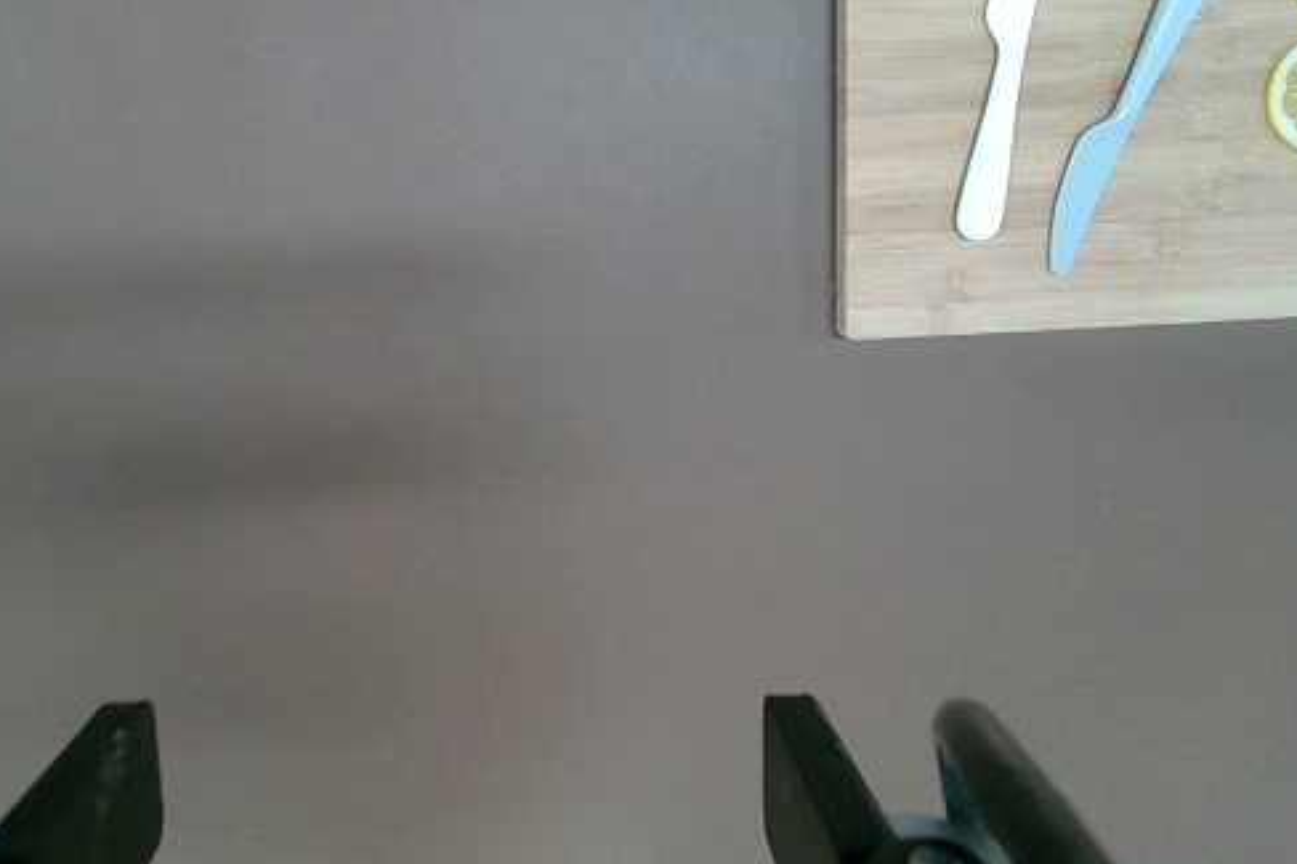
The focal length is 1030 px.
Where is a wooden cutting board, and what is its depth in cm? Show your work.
Pixel: (1221, 227)
Edge pixels: (838, 79), (1266, 79)
Span in pixels = 1266 - 838 = 428 px
Physical span ~ 21.3 cm
Distance from the camera = focal length * physical span / span in pixels = 1030 * 21.3 / 428 = 51.3 cm
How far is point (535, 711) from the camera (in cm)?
57.8
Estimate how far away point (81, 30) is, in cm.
50.6
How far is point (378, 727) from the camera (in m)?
0.579
